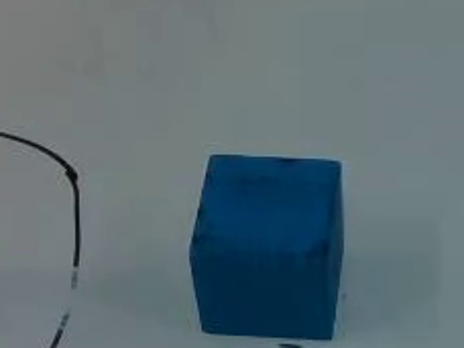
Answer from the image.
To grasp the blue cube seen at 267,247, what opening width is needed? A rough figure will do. Probably around 5cm.
